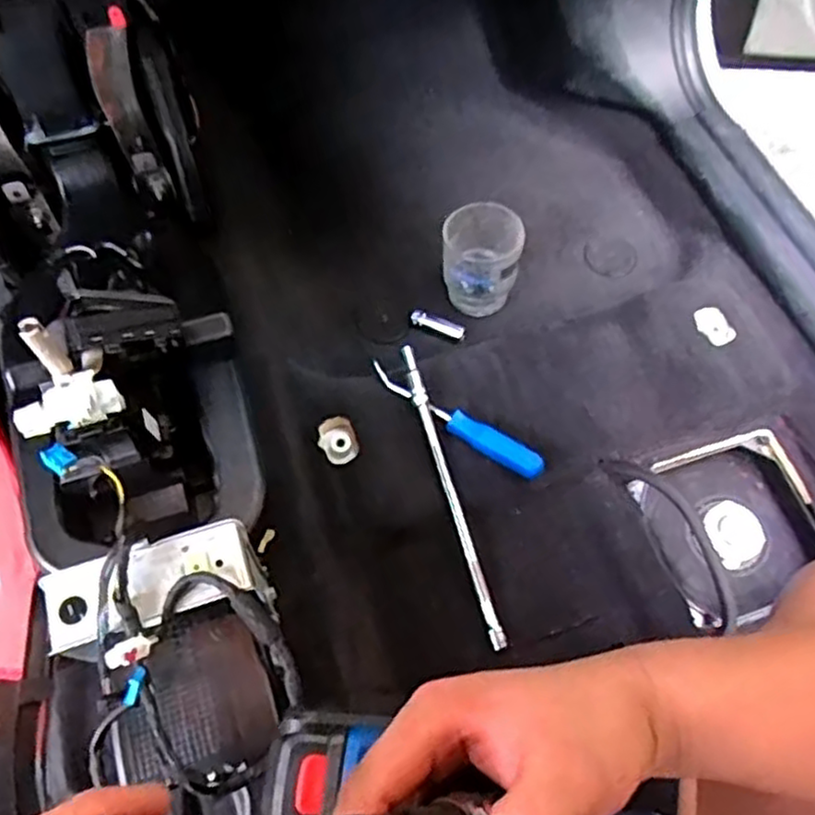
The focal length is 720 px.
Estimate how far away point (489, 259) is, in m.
0.793
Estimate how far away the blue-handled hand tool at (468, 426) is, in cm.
71.9
